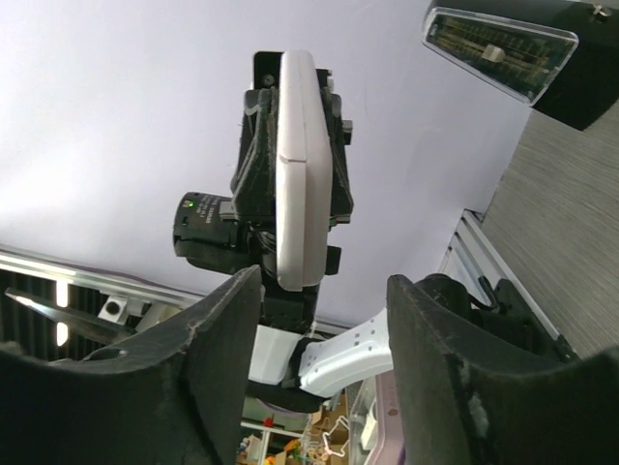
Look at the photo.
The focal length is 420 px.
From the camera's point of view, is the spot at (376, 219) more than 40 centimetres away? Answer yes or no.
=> Yes
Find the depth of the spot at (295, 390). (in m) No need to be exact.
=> 0.55 metres
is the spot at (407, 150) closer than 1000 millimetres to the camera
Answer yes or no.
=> Yes
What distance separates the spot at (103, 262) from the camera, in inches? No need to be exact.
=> 31 inches
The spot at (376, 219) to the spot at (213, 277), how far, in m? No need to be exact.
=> 0.32 metres
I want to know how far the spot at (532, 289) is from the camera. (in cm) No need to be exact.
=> 47 centimetres
